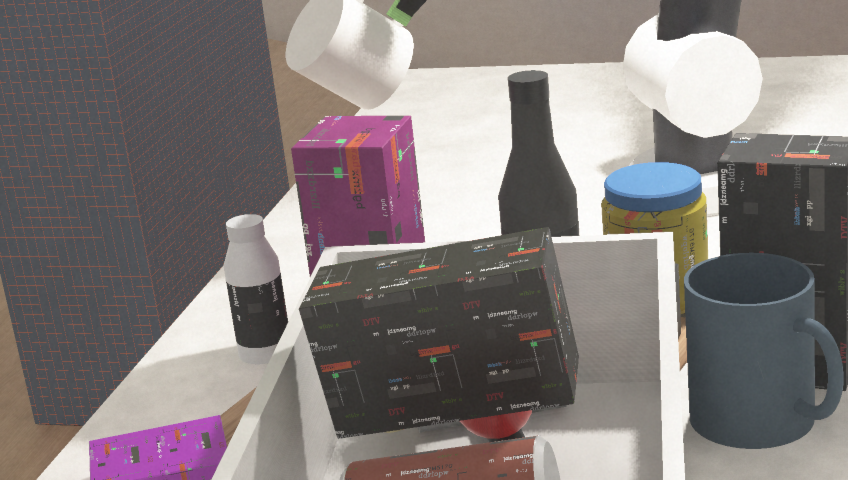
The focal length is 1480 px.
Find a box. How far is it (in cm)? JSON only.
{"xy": [442, 334], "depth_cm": 91.2}
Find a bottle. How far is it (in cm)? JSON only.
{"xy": [254, 289], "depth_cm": 120.1}
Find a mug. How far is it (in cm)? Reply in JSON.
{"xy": [755, 351], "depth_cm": 99.7}
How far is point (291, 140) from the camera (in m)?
4.362
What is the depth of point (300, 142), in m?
1.148
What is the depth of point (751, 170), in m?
1.047
